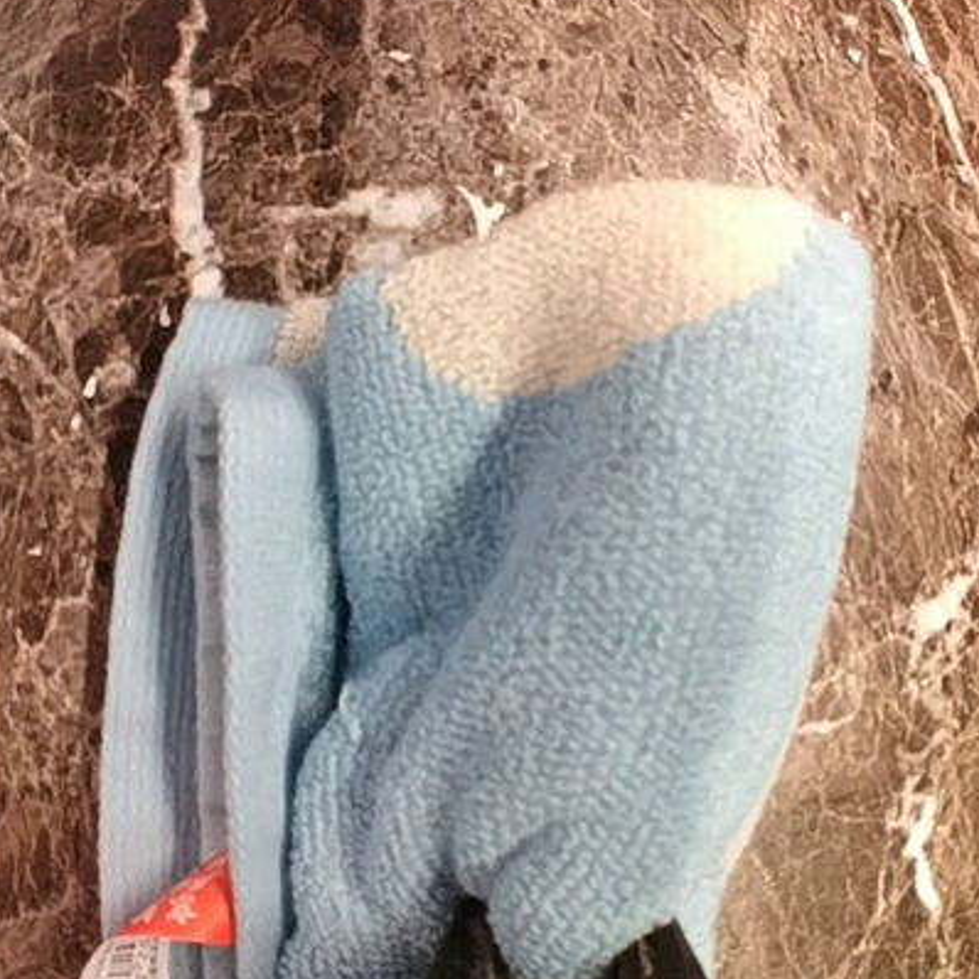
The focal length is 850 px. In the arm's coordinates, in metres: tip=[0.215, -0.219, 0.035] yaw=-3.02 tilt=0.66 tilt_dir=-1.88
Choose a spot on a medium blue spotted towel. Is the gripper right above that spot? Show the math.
Medium blue spotted towel: pixel (485, 522)
Spot straight below the gripper: (565, 925)
Offset right in the picture ≈ -0.012 m
Offset up in the picture ≈ 0.048 m
Picture right, in the arm's axes = (cos(yaw), sin(yaw)) = (cos(-3.02), sin(-3.02)) = (-0.993, -0.121)
Picture up, in the arm's axes = (-sin(yaw), cos(yaw)) = (0.121, -0.993)
Move = offset right × picture right + offset up × picture up = -0.012 × (-0.993, -0.121) + 0.048 × (0.121, -0.993) = (0.018, -0.046) m
Target = tip + move = (0.215, -0.219) + (0.018, -0.046) = (0.233, -0.265) m
Distance to move = √(0.018² + (-0.046)²) = 0.049 m
Lined up (within 0.02 m)? 0.049 ≥ 0.02, so no
